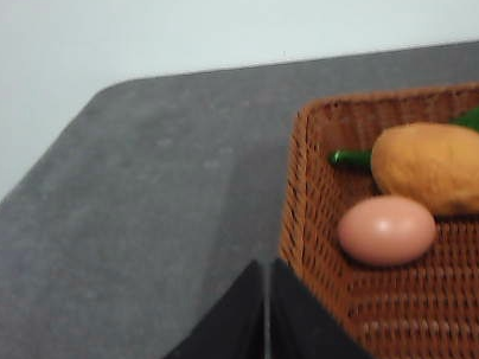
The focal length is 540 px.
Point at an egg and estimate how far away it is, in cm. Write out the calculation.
Position in the image: (385, 229)
Edge pixels: (338, 231), (436, 231)
Span in the image = 436 − 338 = 98 px
True span ≈ 5.9 cm
Distance = focal length × true span / span in the image = 540 × 5.9 / 98 = 32.5 cm
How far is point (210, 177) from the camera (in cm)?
48.7
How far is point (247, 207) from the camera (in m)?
0.436
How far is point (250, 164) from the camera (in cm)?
50.0
